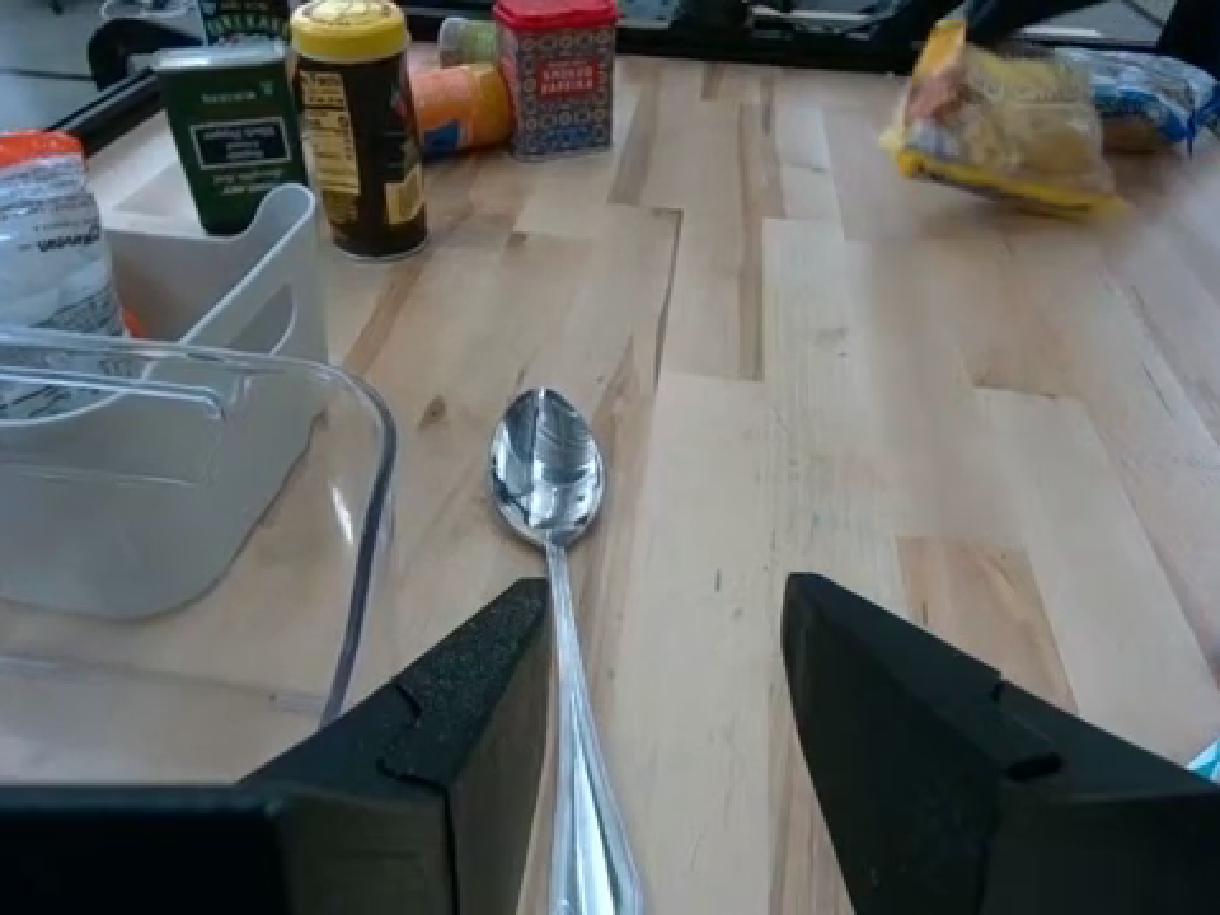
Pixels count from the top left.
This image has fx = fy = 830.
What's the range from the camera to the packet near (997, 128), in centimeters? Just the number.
44.0

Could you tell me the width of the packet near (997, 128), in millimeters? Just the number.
106

